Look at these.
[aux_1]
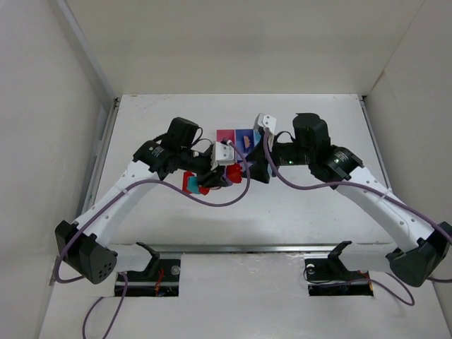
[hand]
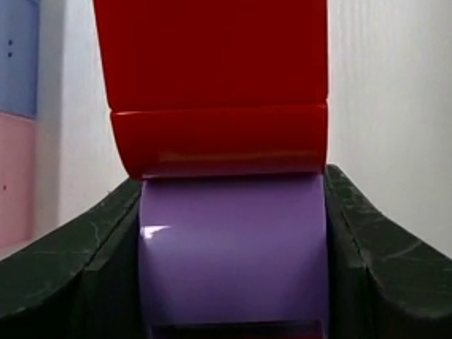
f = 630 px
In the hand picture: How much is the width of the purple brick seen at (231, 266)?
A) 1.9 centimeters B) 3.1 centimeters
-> B
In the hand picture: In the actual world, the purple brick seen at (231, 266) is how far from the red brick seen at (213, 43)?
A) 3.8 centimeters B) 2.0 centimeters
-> A
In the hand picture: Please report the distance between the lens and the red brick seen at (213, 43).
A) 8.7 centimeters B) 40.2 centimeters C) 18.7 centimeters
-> A
